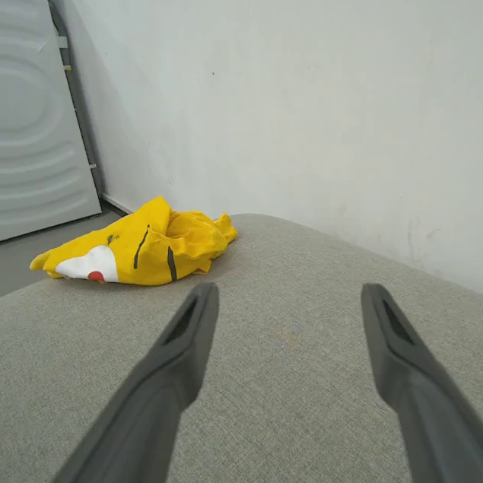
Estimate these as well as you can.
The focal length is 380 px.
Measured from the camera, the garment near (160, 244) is 16 inches away.
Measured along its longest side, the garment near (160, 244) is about 9 inches.
